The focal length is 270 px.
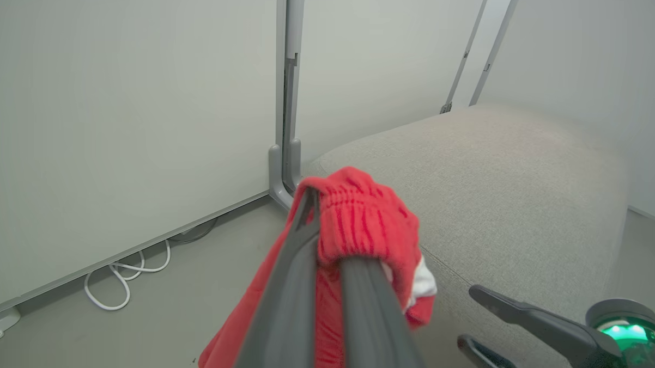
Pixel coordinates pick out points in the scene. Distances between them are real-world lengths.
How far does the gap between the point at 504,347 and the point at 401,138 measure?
0.455 m

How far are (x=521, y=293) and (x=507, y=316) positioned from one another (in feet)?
0.753

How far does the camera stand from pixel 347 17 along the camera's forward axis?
72.0 cm

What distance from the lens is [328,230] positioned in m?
0.075

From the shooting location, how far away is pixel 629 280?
77.4 cm

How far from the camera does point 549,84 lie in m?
1.070

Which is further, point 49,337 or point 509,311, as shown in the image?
point 49,337

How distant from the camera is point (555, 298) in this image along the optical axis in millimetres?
333

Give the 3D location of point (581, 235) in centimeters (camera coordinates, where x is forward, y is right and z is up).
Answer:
(42.2, 42.5, -8.7)

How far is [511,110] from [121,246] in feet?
4.406

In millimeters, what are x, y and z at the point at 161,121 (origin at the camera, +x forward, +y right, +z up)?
(554, -348, 133)

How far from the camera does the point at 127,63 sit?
1.525ft

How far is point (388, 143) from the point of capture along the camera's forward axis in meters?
0.624

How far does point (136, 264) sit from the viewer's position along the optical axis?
2.309 ft

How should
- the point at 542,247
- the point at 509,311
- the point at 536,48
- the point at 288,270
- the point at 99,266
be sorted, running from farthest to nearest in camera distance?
the point at 536,48, the point at 99,266, the point at 542,247, the point at 509,311, the point at 288,270

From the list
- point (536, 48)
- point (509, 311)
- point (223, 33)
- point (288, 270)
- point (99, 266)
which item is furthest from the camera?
point (536, 48)

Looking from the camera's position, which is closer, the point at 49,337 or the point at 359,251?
the point at 359,251

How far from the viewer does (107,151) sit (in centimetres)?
51.5

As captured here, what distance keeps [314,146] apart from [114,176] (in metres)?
0.560

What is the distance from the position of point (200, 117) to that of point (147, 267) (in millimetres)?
423

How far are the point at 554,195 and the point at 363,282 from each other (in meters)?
0.610

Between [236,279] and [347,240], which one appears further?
[236,279]

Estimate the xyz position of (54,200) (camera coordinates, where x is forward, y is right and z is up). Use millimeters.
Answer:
(497, -518, -32)
